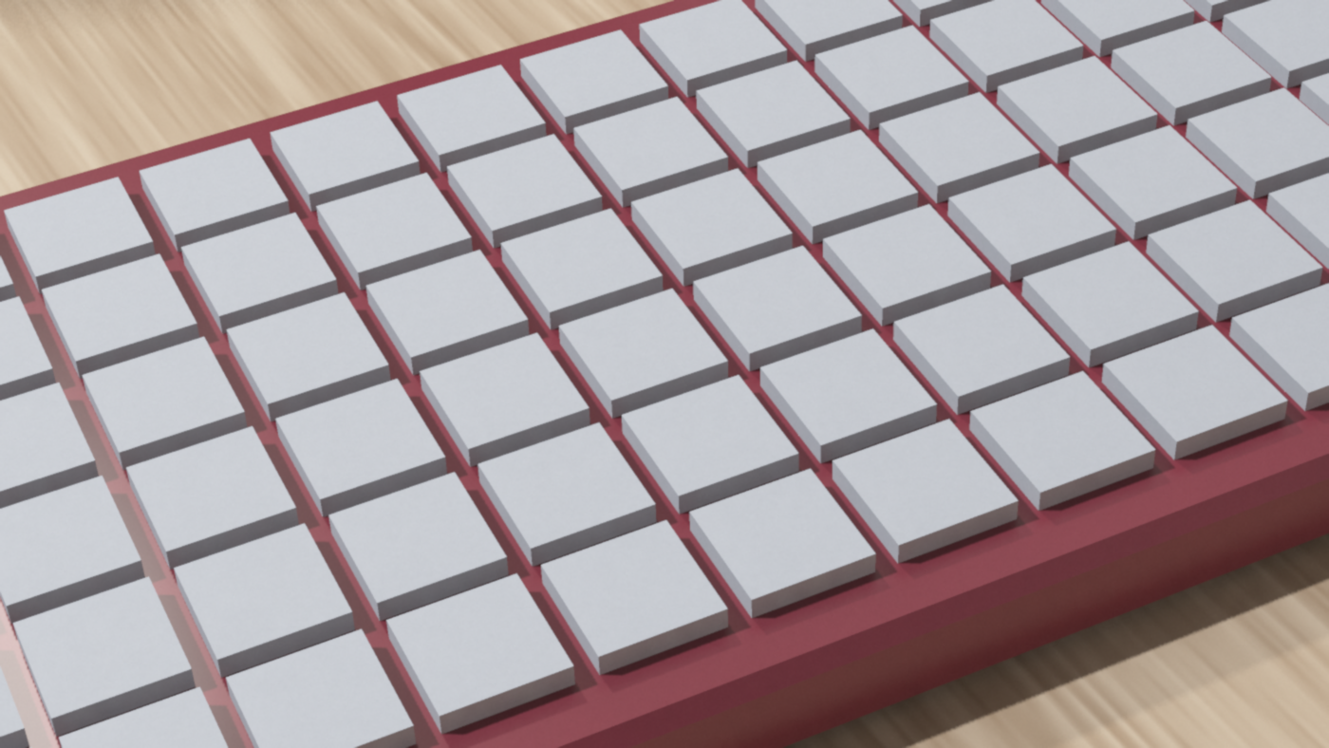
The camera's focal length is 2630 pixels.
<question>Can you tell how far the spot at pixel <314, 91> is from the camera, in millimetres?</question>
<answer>404 mm</answer>
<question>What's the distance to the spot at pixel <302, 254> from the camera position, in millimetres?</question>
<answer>347 mm</answer>
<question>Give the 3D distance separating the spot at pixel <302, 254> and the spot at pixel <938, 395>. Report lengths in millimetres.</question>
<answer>86 mm</answer>
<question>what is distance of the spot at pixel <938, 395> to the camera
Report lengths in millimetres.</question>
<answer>327 mm</answer>
